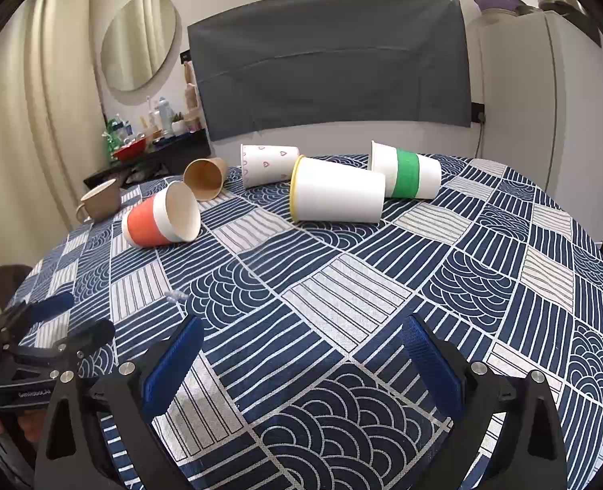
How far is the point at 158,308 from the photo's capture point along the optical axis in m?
0.19

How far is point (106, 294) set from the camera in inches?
8.44

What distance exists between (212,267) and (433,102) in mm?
998

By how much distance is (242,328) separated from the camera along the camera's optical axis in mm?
169

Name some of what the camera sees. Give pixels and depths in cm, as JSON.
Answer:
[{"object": "brown cup", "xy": [204, 178], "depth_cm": 39.1}, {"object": "heart-print cup", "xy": [268, 165], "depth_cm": 36.0}, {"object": "orange-banded cup", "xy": [160, 220], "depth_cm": 23.8}, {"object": "white yellow-rimmed cup", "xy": [335, 195], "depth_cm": 23.4}, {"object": "beige mug", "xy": [99, 201], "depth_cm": 38.9}, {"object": "green-banded cup", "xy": [406, 174], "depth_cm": 26.3}]

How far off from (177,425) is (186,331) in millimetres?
78

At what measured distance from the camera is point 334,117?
34.81 inches

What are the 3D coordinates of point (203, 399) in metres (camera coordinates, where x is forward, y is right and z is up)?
(0.122, -0.060, -0.096)

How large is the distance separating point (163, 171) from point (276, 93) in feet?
1.90

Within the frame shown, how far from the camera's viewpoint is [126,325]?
0.580 ft

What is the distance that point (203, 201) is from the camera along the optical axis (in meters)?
0.38

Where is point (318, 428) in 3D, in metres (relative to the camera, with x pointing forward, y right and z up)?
(0.105, 0.010, -0.098)

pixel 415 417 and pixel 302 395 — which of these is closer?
pixel 415 417

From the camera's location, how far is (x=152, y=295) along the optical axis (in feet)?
0.68

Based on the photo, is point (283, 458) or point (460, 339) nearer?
point (283, 458)

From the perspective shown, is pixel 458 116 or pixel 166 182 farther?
pixel 458 116

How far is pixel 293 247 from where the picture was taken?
24.1 centimetres

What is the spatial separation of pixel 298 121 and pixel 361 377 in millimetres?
985
